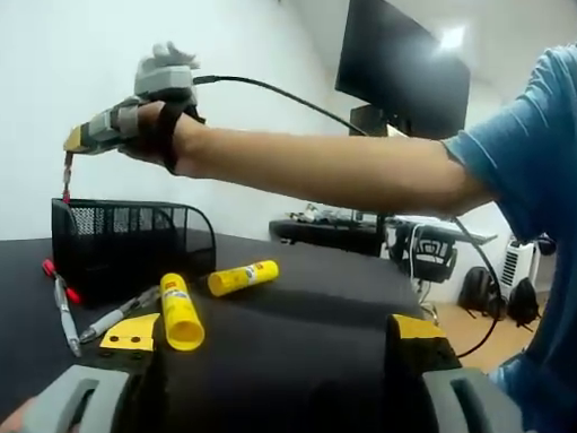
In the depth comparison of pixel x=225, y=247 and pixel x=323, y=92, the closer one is pixel x=225, y=247.
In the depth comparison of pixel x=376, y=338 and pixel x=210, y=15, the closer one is pixel x=376, y=338.
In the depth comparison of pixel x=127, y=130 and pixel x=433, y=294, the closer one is pixel x=127, y=130.
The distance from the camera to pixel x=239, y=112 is 40 inches.
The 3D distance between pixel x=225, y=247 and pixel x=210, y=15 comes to 37 inches.
